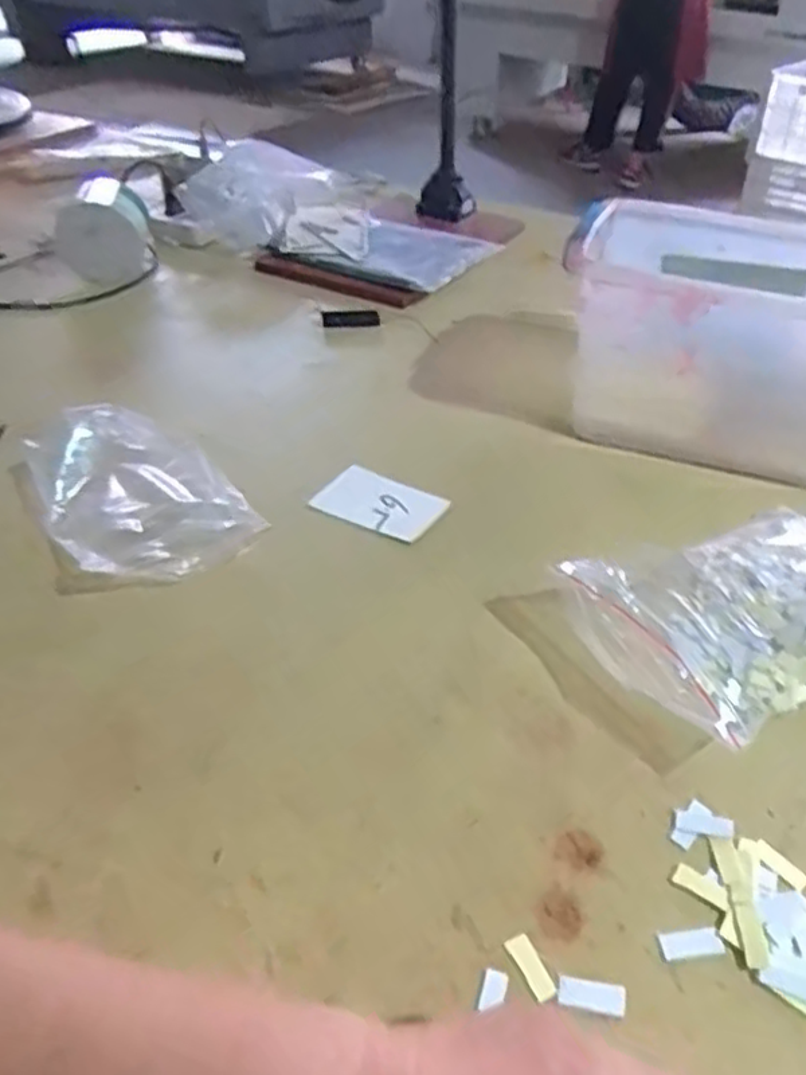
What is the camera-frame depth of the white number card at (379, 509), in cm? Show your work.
Opposite edges: (327, 484), (433, 524)
Real size across the view ≈ 8.7 cm
Apparent size = sqrt((433 - 327)^2 + (524 - 484)^2) = 113 px
Focal length ≈ 810 px
Distance from the camera = focal length * real size / apparent size = 810 * 8.7 / 113 = 62.4 cm
